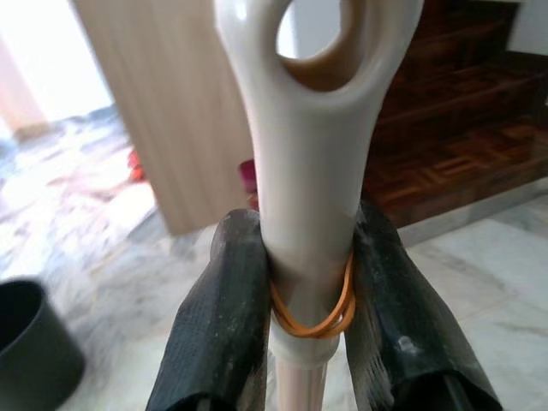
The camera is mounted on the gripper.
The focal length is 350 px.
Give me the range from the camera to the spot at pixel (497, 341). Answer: The depth is 87.8 cm.
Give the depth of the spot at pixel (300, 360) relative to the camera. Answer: 10.1 cm or so.
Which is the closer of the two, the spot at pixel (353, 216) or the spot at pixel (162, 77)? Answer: Going with the spot at pixel (353, 216).
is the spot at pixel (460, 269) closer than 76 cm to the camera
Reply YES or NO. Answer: NO
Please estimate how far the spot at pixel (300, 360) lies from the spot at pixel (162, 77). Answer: Close to 109.7 cm.
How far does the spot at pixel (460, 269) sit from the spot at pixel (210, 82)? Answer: 95.7 cm
